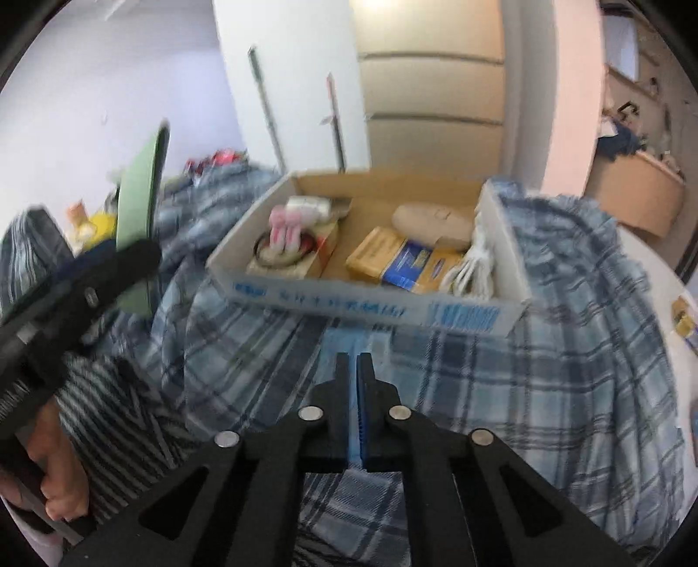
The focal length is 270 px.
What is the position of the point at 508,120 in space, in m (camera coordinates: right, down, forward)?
(0.879, -0.935, 1.051)

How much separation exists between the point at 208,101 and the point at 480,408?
11.728 ft

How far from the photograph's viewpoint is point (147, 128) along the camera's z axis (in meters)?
1.741

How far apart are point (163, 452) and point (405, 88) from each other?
1.070 metres

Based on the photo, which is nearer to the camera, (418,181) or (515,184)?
(418,181)

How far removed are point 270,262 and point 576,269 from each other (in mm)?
295

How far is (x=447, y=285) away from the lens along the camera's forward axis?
17.7cm

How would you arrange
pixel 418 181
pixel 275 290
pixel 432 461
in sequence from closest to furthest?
pixel 432 461
pixel 275 290
pixel 418 181

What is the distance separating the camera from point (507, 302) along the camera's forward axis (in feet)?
0.479

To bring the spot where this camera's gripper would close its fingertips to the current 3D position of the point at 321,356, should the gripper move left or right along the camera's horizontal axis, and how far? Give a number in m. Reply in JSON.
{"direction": "left", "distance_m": 0.019}

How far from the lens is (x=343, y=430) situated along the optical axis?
7.3cm

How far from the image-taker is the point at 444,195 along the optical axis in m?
0.284

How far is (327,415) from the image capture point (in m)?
0.077

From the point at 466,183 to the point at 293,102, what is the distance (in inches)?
58.48

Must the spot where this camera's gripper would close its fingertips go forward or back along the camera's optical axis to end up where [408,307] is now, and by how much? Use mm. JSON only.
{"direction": "forward", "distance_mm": 41}

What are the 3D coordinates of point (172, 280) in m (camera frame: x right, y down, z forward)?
(-0.173, -0.010, 0.225)

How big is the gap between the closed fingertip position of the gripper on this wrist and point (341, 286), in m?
0.057

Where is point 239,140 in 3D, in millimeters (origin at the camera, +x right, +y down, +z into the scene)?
(-1410, -1967, 2890)

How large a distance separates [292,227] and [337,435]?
7.09 inches

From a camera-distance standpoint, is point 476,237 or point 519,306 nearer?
point 519,306

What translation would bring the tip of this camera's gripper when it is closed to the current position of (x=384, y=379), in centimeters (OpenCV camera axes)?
(2.2, 2.0, 3.6)

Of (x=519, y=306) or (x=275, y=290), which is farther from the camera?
(x=275, y=290)

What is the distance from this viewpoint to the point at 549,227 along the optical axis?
231 millimetres

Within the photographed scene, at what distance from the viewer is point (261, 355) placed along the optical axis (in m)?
0.187

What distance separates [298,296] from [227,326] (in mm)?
74

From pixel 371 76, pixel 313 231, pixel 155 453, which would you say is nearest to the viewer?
pixel 155 453

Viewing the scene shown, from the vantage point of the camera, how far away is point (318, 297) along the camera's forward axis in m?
0.186
